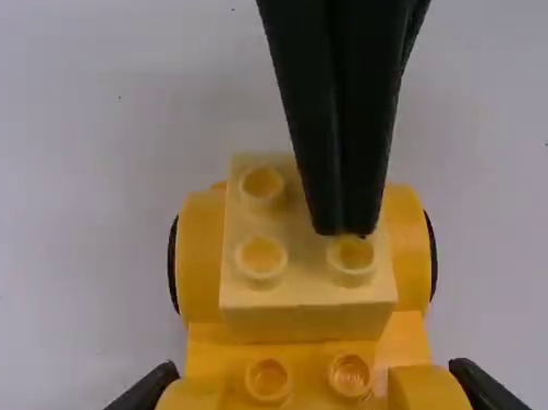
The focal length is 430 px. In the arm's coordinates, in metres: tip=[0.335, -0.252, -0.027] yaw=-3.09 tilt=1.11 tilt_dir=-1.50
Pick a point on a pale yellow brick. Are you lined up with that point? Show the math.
Pale yellow brick: pixel (312, 318)
Spot straight below the gripper: (316, 384)
Error right in the image ~ 0.000 m
Error up in the image ~ 0.005 m
Image right, in the arm's axes = (cos(yaw), sin(yaw)) = (cos(-3.09), sin(-3.09)) = (-0.999, -0.052)
Image up, in the arm's axes = (-sin(yaw), cos(yaw)) = (0.052, -0.999)
Move = error right * image right + error up * image up = 0.000 * (-0.999, -0.052) + 0.005 * (0.052, -0.999) = (0.000, -0.005) m
Target = tip + move = (0.335, -0.252) + (0.000, -0.005) = (0.335, -0.257) m
Distance to move = sqrt(0.000**2 + (-0.005)**2) = 0.005 m
Lined up (within 0.02 m)? 0.005 < 0.02, so yes
